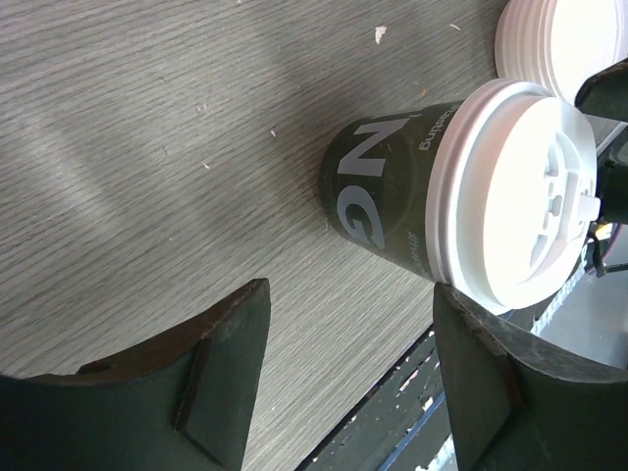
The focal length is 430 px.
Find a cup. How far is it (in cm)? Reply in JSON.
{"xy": [456, 181], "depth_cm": 13.7}
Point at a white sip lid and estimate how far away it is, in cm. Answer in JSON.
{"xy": [514, 205], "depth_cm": 14.5}
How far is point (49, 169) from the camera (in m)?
0.140
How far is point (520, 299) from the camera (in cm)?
16.1
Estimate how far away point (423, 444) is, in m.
0.325
